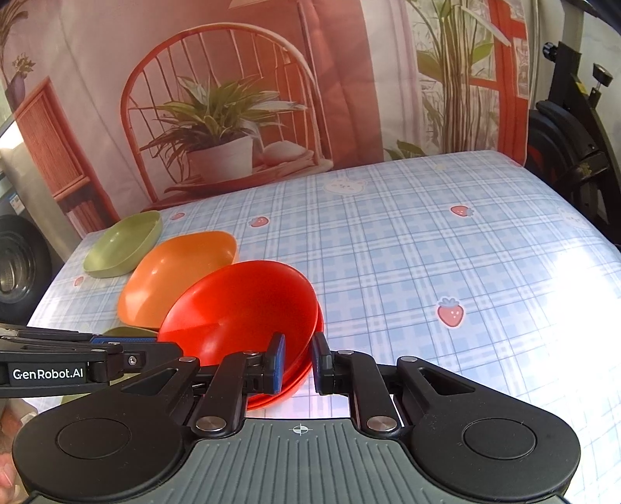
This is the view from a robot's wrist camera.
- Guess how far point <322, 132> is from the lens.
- about 55.3 cm
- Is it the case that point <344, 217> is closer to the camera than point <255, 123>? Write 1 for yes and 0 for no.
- 1
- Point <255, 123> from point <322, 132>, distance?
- about 13.9 cm
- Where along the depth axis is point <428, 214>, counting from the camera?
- about 33.8 cm
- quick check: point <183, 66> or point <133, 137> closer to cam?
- point <183, 66>
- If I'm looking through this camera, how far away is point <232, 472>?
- about 4.3 cm
